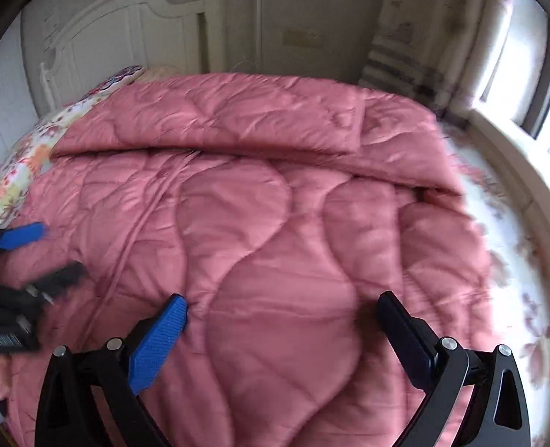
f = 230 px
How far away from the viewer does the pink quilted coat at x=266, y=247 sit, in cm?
12.2 cm
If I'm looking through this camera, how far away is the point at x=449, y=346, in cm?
5.4 cm
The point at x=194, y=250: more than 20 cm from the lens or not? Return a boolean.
false
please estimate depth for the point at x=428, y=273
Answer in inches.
4.1 in
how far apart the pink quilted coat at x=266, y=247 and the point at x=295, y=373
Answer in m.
0.067 m
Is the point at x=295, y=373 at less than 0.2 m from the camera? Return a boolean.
true
